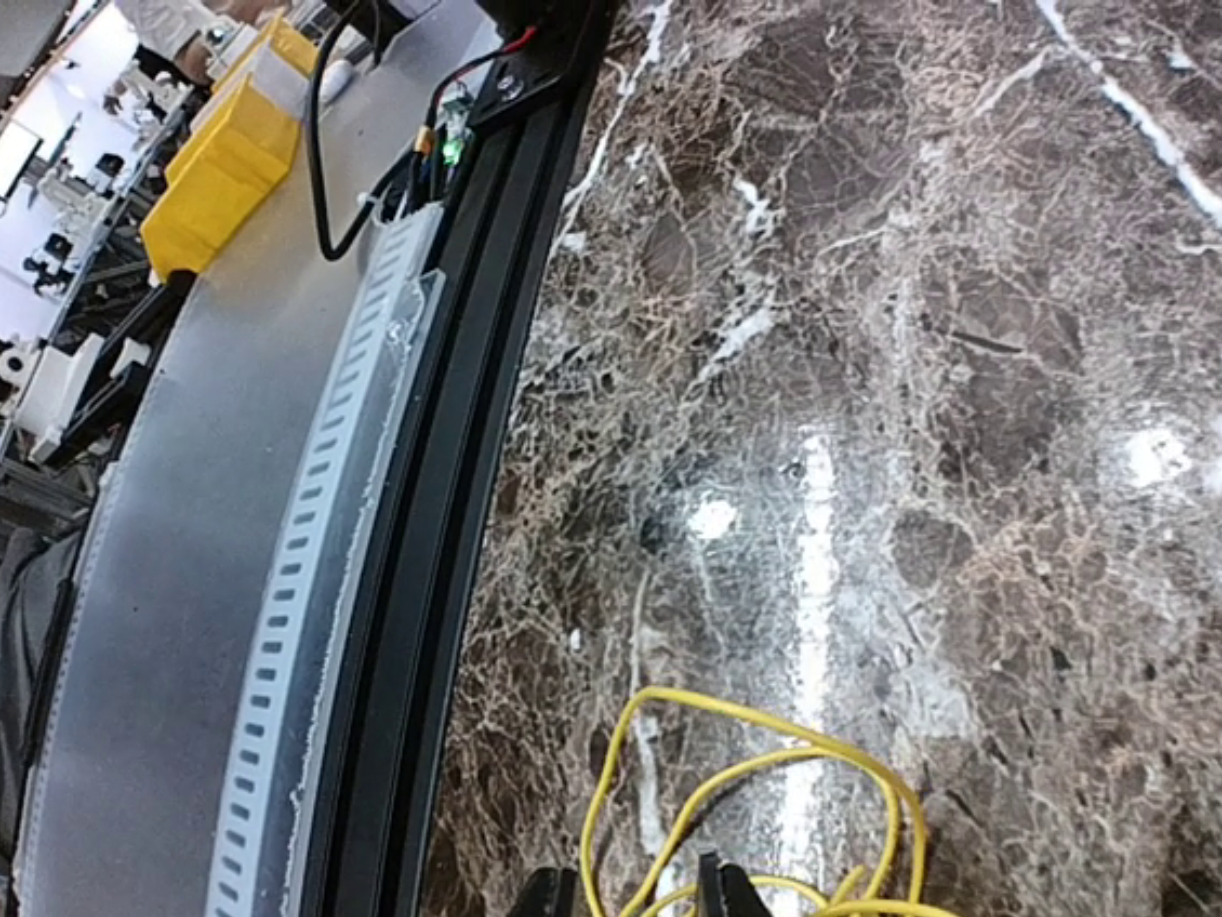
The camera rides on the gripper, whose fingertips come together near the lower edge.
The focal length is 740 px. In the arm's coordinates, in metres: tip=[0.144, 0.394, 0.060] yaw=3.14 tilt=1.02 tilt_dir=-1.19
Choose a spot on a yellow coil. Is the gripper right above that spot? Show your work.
Yellow coil: at (829, 855)
Going straight down, the gripper lands at: (776, 883)
Error right in the picture ≈ 0.011 m
Error up in the picture ≈ 0.005 m
Picture right, in the arm's axes = (cos(yaw), sin(yaw)) = (cos(3.14), sin(3.14)) = (-1.000, 0.002)
Picture up, in the arm's axes = (-sin(yaw), cos(yaw)) = (-0.002, -1.000)
Move = error right · picture right + error up · picture up = 0.011 · (-1.000, 0.002) + 0.005 · (-0.002, -1.000) = (-0.011, -0.005) m
Target = tip + move = (0.144, 0.394) + (-0.011, -0.005) = (0.133, 0.389) m
Distance to move = √((-0.011)² + (-0.005)²) = 0.012 m
Lined up (within 0.02 m)? 0.012 < 0.02, so yes
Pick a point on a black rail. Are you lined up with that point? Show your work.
Black rail: at (429, 563)
Going straight down, the gripper lands at: (776, 883)
Error right in the picture ≈ -0.109 m
Error up in the picture ≈ 0.095 m
Picture right, in the arm's axes = (cos(yaw), sin(yaw)) = (cos(3.14), sin(3.14)) = (-1.000, 0.002)
Picture up, in the arm's axes = (-sin(yaw), cos(yaw)) = (-0.002, -1.000)
Move = error right · picture right + error up · picture up = -0.109 · (-1.000, 0.002) + 0.095 · (-0.002, -1.000) = (0.109, -0.095) m
Target = tip + move = (0.144, 0.394) + (0.109, -0.095) = (0.253, 0.299) m
Distance to move = √(0.109² + (-0.095)²) = 0.145 m
Lined up (within 0.02 m)? 0.145 ≥ 0.02, so no
